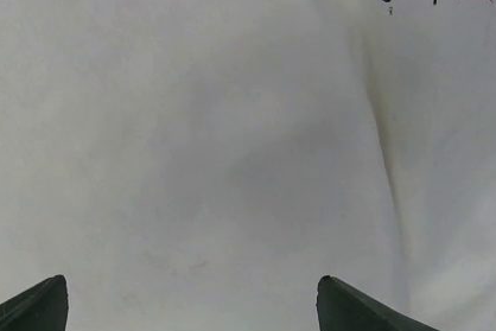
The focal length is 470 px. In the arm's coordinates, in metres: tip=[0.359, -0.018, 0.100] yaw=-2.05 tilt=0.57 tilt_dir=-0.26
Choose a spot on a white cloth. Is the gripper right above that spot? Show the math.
White cloth: at (195, 129)
Going straight down, the gripper lands at: (218, 211)
Gap right in the picture ≈ -0.011 m
Gap up in the picture ≈ 0.041 m
Picture right, in the arm's axes = (cos(yaw), sin(yaw)) = (cos(-2.05), sin(-2.05)) = (-0.461, -0.887)
Picture up, in the arm's axes = (-sin(yaw), cos(yaw)) = (0.887, -0.461)
Move = gap right * picture right + gap up * picture up = -0.011 * (-0.461, -0.887) + 0.041 * (0.887, -0.461) = (0.041, -0.009) m
Target = tip + move = (0.359, -0.018) + (0.041, -0.009) = (0.400, -0.027) m
Length of the move = sqrt(0.041^2 + (-0.009)^2) = 0.042 m
Lined up (within 0.02 m)? 0.042 >= 0.02, so no
